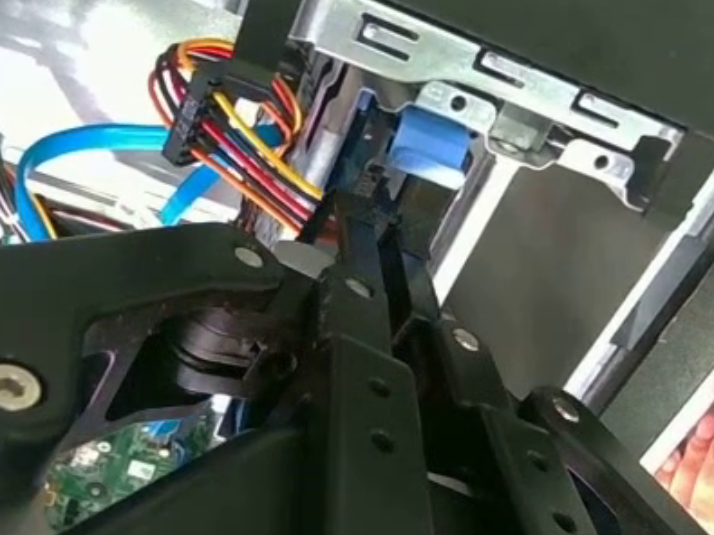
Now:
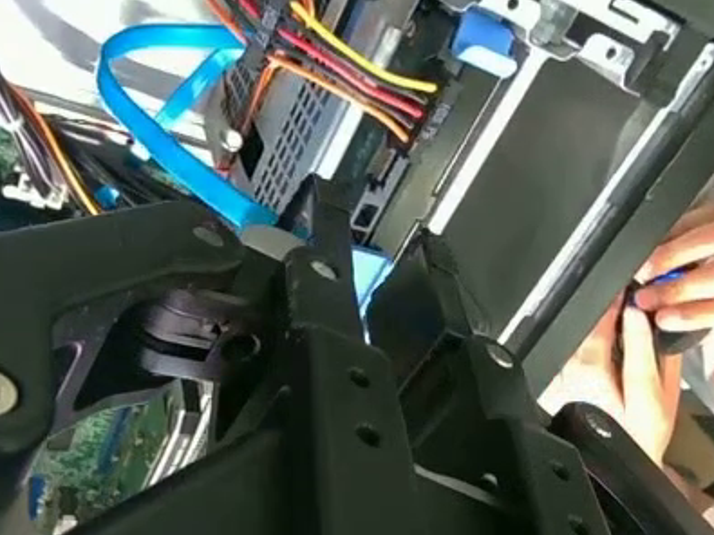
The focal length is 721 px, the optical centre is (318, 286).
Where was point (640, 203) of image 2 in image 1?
[652, 348]
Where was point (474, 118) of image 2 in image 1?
[432, 235]
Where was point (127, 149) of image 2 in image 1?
hidden
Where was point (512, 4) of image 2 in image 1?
[457, 104]
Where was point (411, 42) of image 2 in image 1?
[354, 146]
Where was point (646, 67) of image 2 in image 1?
[646, 180]
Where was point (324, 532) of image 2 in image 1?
on the gripper
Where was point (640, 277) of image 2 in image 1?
out of view
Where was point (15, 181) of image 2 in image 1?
hidden
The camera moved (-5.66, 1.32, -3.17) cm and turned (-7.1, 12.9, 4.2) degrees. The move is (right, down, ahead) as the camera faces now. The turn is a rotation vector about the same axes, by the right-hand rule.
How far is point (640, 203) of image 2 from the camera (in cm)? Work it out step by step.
Same point in image 1: (652, 348)
Lens distortion: small
With the camera's turn undone = (652, 348) rotated by (7.1, -12.9, -4.2) degrees = (471, 240)
Parallax in x = 471 - 640 = -169 px
Pixels from centre = 471 - 318 = 153 px
Depth = (focal length * move right - pixels from centre * move ahead) / parallax = (721 * (-5.66) - 153 * (-3.17)) / (-169) = (-4080.86 - (-485.01)) / (-169) = -3595.85 / (-169) = 21.3 cm
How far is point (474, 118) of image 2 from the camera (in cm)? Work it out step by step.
Same point in image 1: (432, 235)
Lens distortion: small
With the camera's turn undone = (432, 235) rotated by (7.1, -12.9, -4.2) degrees = (262, 142)
Parallax in x = 262 - 474 = -212 px
Pixels from centre = 262 - 318 = -56 px
Depth = (focal length * move right - pixels from centre * move ahead) / parallax = (721 * (-5.66) - (-56) * (-3.17)) / (-212) = (-4080.86 - 177.52) / (-212) = -4258.38 / (-212) = 20.1 cm
